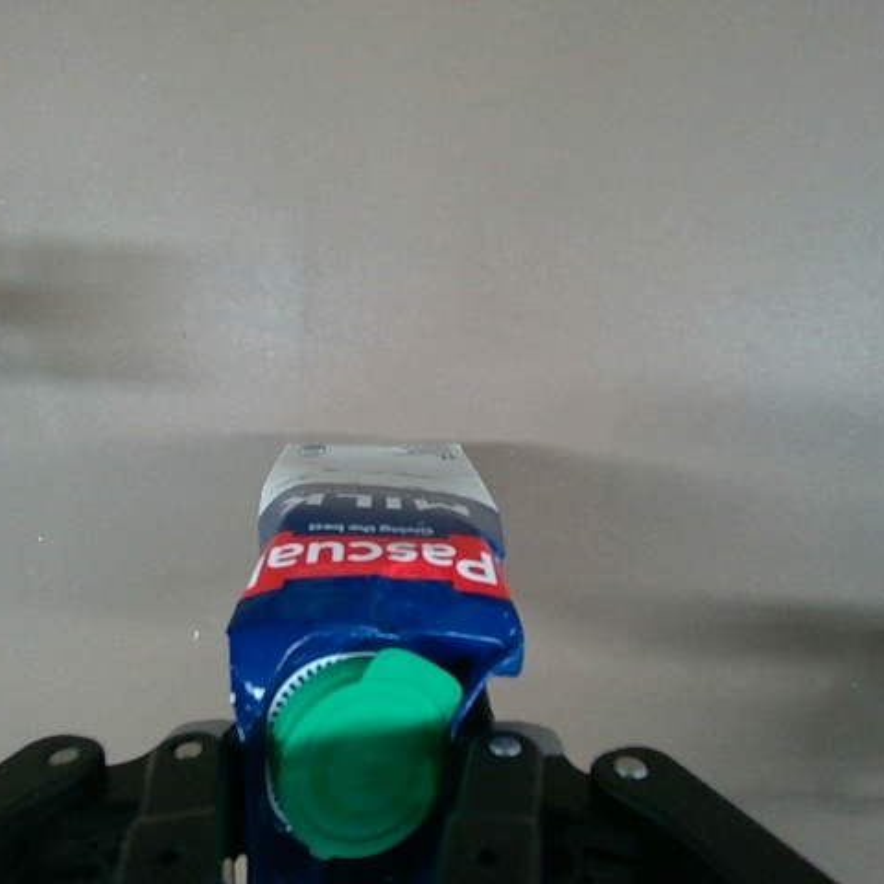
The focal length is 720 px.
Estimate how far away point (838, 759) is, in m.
0.400
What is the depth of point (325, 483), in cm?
18.2
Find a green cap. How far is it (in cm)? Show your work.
Position in the image: (361, 732)
Opposite edges: (271, 731), (440, 774)
Size in pixels = √((440 - 271)² + (774 - 731)²) = 174 px
Real size ≈ 2.8 cm
Depth = focal length · real size / size in pixels = 720 · 2.8 / 174 = 11.6 cm
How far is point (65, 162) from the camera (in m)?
0.387
